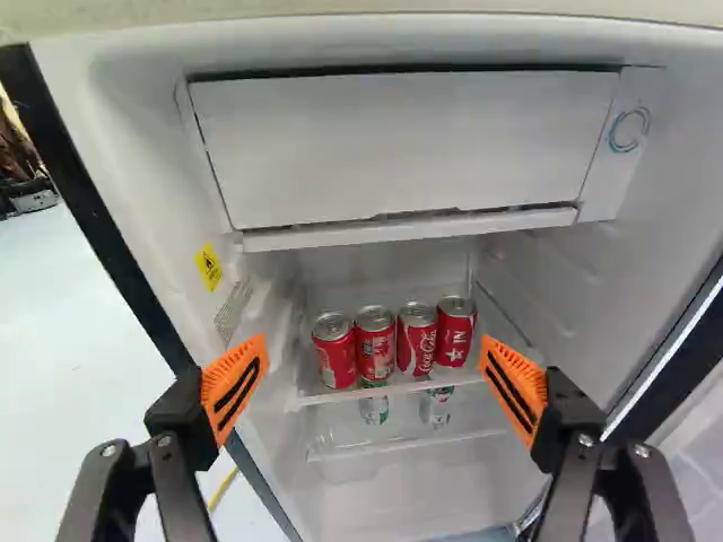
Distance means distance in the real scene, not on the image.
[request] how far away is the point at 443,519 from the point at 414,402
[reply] 27.0 centimeters
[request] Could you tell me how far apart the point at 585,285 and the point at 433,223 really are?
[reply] 21.8 centimeters
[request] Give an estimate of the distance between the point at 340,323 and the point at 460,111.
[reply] 26.7 centimeters
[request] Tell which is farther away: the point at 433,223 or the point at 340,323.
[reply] the point at 340,323
